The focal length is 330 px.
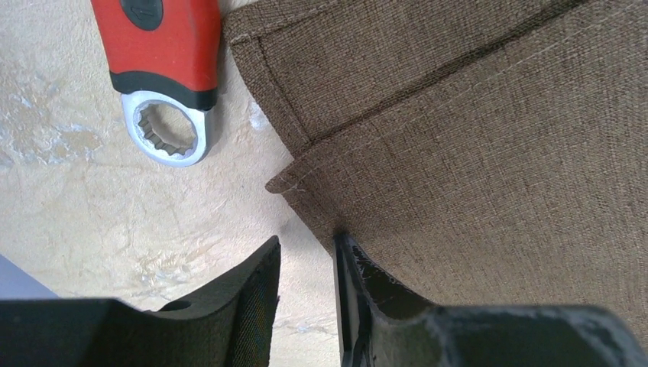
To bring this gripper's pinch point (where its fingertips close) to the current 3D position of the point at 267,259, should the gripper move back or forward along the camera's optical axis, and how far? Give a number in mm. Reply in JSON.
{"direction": "back", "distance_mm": 38}

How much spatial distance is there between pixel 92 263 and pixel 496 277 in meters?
0.21

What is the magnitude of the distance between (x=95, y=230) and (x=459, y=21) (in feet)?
0.61

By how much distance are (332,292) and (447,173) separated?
0.299ft

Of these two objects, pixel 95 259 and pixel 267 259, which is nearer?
pixel 267 259

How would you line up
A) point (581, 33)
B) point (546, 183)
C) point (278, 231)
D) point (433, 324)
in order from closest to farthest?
point (433, 324) → point (581, 33) → point (546, 183) → point (278, 231)

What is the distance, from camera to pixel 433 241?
5.70 inches

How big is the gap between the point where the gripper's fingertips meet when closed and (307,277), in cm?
3.2

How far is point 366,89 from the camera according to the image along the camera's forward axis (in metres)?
0.11

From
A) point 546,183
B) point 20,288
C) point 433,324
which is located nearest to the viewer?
point 433,324

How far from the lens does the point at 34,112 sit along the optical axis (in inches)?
5.07

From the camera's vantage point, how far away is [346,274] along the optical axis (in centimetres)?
10.3

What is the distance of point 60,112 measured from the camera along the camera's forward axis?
0.13m

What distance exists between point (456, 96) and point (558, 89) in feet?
0.10

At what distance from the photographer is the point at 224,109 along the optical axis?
120 mm

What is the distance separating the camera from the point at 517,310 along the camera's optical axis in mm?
34

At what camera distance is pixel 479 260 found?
14.9cm

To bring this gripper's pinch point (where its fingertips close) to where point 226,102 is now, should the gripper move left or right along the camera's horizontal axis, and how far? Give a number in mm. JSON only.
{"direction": "left", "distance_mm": 29}

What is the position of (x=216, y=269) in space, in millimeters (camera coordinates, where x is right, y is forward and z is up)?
(-60, 175, -44)

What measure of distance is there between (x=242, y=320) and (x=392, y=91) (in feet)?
0.27

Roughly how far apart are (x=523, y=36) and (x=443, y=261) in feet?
0.32

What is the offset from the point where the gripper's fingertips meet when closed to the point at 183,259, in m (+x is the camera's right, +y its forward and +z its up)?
(-0.069, 0.024, -0.013)

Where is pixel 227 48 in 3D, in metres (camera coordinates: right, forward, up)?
(-0.033, 0.107, 0.045)

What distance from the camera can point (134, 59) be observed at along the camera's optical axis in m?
0.10

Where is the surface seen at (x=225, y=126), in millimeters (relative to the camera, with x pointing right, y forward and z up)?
(-39, 124, 23)

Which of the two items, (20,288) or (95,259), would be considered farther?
(20,288)

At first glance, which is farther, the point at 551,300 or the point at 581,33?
the point at 551,300
